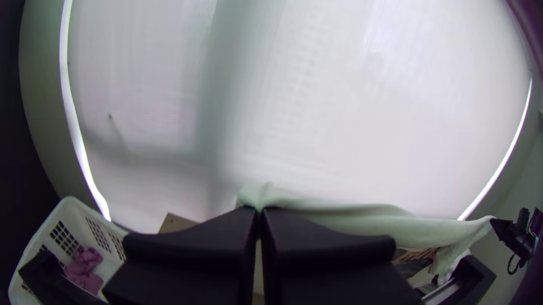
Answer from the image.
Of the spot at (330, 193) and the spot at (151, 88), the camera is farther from the spot at (330, 193).
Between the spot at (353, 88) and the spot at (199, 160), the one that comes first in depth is the spot at (353, 88).
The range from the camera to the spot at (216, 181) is 52.1 cm.
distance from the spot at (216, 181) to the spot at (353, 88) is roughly 41.0 cm
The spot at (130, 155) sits 49.6 cm from the camera.
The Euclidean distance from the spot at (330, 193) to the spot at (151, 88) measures 53.6 cm.
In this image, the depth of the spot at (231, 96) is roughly 38.6 cm.
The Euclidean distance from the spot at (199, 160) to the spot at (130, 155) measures 23.1 cm.
